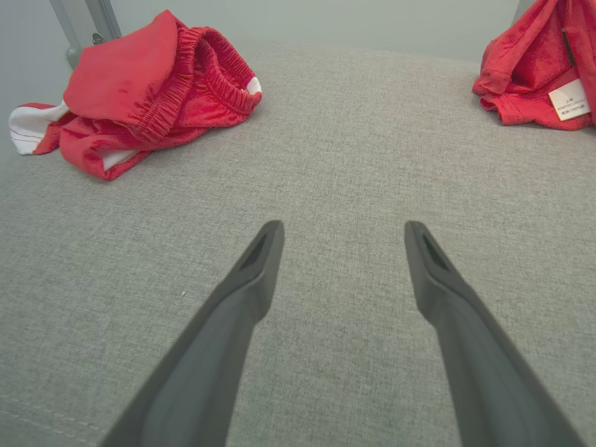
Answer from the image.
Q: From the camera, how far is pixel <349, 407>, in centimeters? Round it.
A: 13 cm
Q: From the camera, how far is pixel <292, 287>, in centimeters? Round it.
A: 16 cm
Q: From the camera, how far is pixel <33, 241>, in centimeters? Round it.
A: 20 cm
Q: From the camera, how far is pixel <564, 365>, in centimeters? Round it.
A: 13 cm
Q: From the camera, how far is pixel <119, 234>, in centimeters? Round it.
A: 19 cm
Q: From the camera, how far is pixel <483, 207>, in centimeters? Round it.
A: 18 cm
